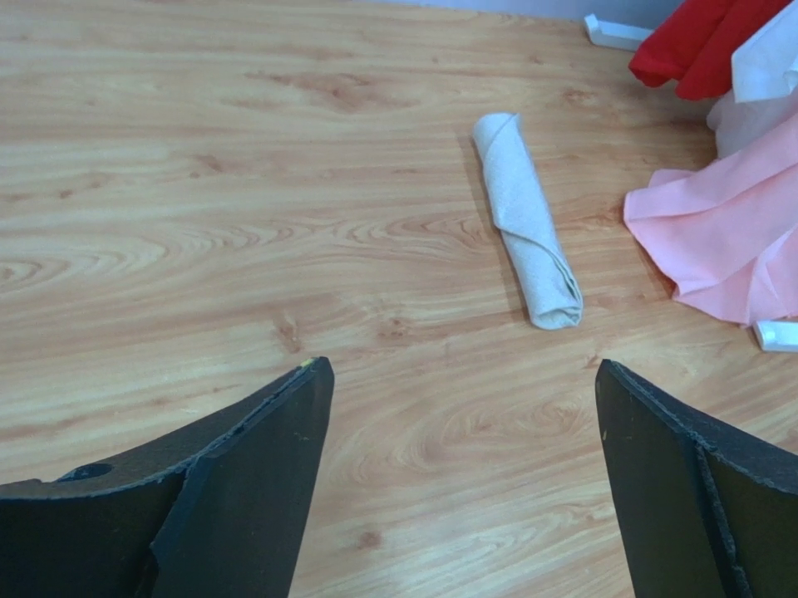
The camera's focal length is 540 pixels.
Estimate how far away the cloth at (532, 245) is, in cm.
56.9
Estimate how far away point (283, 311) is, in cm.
44.6
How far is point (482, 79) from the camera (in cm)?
66.1
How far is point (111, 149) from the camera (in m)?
0.459
